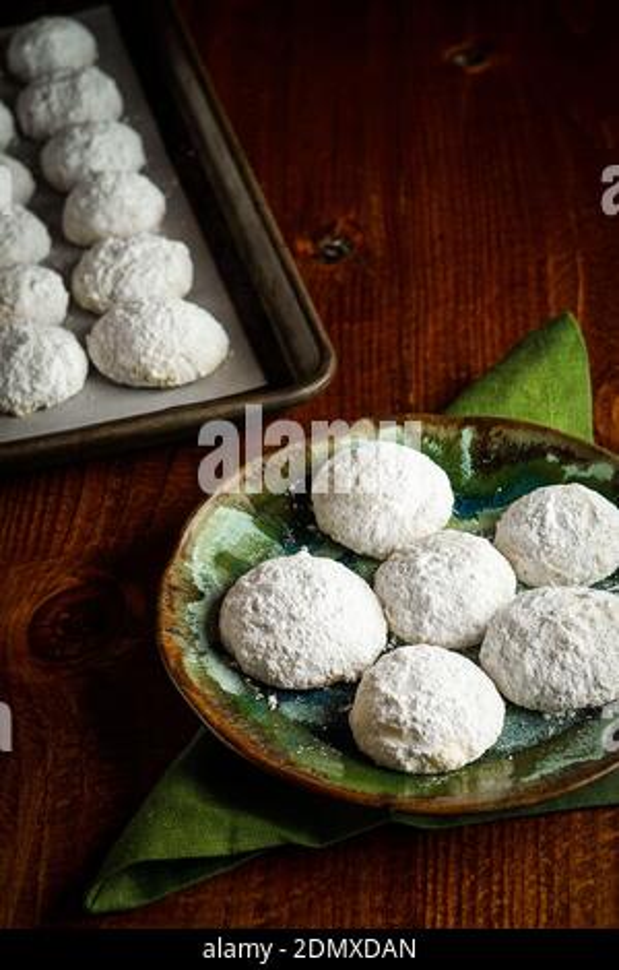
[request] 70 mm wide hole, the round white cookie seen at (302, 622) pass or not
Write 1 for yes and 0 for no.
[reply] 1
[request] For this image, determine the depth of the round white cookie seen at (302, 622). Measure in mm.
[reply] 594 mm
